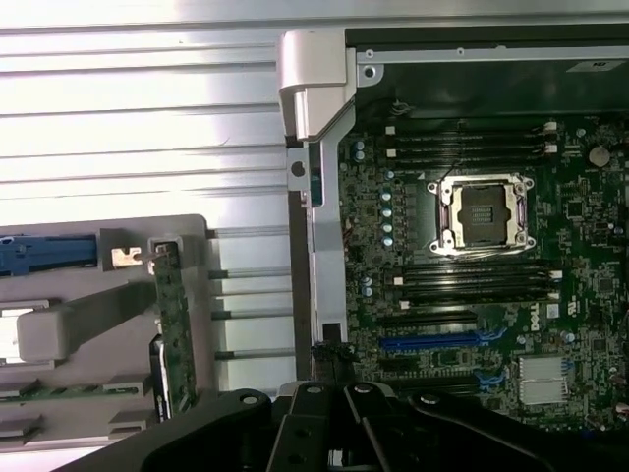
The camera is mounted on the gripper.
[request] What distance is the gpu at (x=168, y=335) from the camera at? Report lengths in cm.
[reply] 29.9 centimetres, roughly.
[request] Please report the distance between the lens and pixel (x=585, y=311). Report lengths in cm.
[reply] The depth is 36.8 centimetres.
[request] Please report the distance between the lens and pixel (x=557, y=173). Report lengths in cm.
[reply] That's 36.3 centimetres.
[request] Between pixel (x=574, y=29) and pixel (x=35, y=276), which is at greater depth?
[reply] Pixel (x=35, y=276).
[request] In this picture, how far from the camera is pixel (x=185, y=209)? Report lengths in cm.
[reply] About 37.2 centimetres from the camera.
